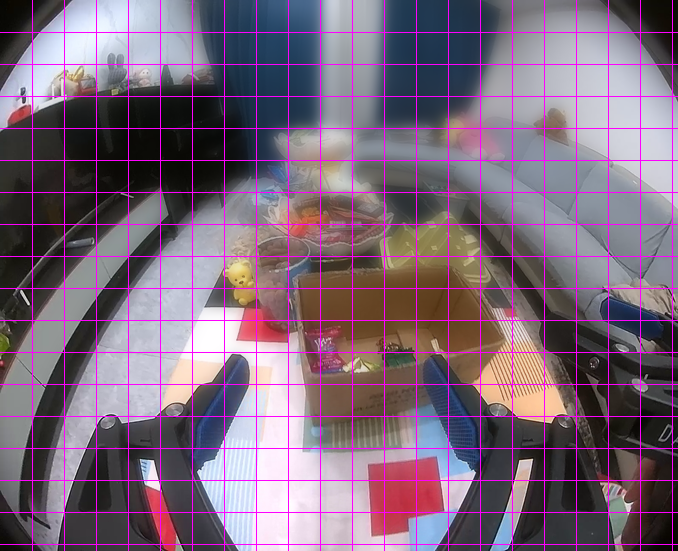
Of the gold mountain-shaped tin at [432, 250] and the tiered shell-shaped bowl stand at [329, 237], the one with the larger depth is the tiered shell-shaped bowl stand.
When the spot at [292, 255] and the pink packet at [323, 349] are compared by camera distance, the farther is the spot at [292, 255].
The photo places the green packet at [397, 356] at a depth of 38.4 cm.
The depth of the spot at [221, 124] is 171.6 cm.
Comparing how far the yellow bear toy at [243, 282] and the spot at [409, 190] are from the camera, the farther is the spot at [409, 190].
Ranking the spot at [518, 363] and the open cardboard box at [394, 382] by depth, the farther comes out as the spot at [518, 363].
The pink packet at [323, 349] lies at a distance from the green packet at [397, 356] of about 11.5 cm.
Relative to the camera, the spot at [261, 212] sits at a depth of 59.5 cm.
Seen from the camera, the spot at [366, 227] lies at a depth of 51.6 cm.
